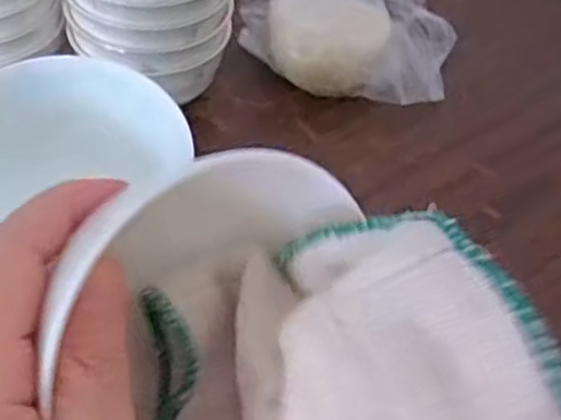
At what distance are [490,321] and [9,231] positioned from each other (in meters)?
0.118

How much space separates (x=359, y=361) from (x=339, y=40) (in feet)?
1.270

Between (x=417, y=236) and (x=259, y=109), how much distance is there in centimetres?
36.0

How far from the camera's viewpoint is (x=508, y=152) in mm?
526

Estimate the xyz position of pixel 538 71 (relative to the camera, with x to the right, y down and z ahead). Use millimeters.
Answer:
(186, -101, 589)

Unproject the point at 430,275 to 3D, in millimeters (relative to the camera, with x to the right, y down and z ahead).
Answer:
(32, 14, 171)

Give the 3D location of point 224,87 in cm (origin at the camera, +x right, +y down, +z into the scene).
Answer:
(-4.0, -8.6, 53.6)

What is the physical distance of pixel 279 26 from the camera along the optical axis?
52.4 centimetres

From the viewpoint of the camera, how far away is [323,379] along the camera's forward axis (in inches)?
6.49

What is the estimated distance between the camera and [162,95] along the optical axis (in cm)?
32.5

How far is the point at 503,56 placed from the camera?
1.959 feet

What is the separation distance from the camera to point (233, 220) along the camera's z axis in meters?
0.221

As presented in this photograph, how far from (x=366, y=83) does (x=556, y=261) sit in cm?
16.7

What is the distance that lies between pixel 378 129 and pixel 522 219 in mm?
109

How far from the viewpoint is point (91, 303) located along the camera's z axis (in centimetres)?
18.5

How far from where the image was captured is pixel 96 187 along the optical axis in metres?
0.210

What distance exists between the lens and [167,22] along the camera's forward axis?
0.448 m

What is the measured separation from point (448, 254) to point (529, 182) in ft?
1.197
